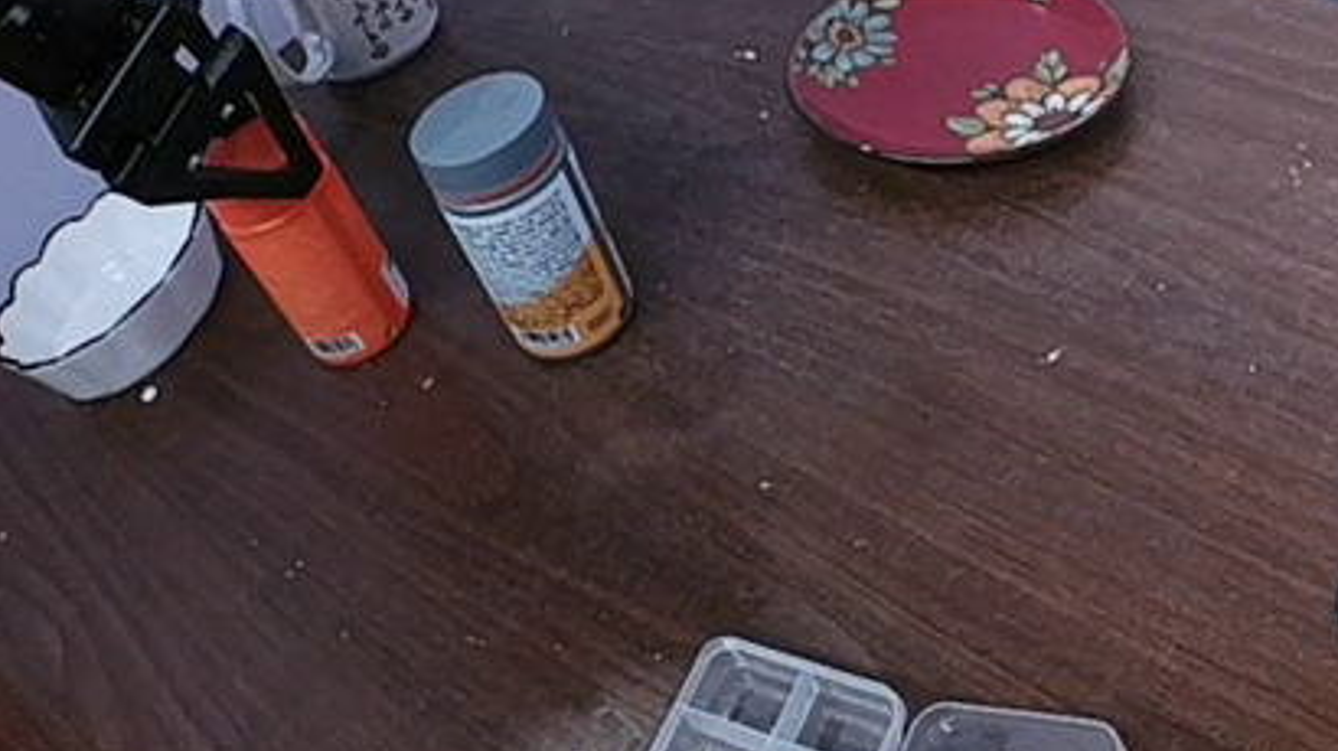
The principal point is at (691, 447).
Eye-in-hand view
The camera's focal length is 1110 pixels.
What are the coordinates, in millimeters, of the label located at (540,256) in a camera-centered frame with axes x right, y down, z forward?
(-55, -69, 396)
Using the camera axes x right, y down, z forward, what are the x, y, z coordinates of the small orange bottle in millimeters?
(-152, -77, 430)
